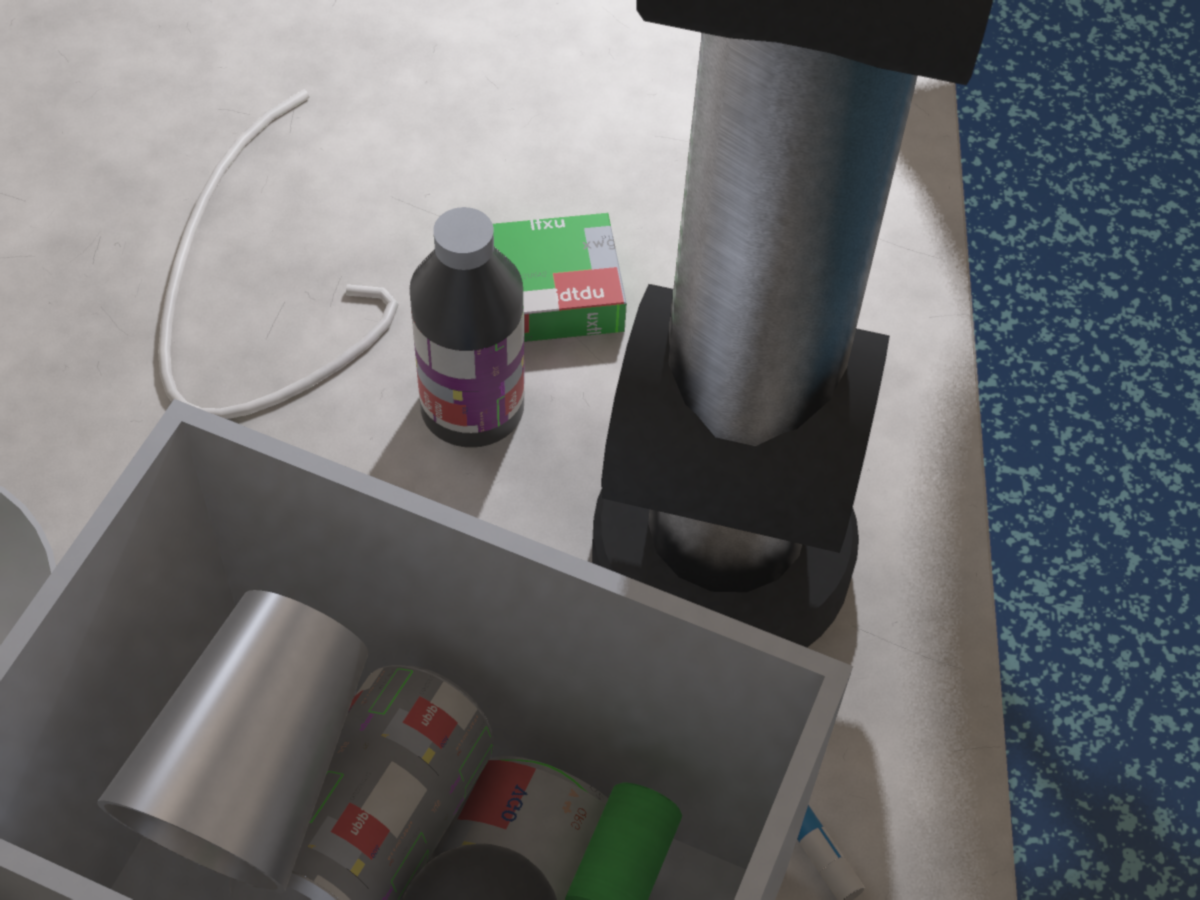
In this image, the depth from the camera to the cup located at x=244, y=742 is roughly 66.8 centimetres.
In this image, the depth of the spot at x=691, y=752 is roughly 78.7 centimetres.
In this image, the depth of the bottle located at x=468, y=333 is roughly 91.3 centimetres.
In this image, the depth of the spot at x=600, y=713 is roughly 79.5 centimetres.
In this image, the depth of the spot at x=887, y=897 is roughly 86.4 centimetres.
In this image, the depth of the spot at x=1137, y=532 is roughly 188.2 centimetres.
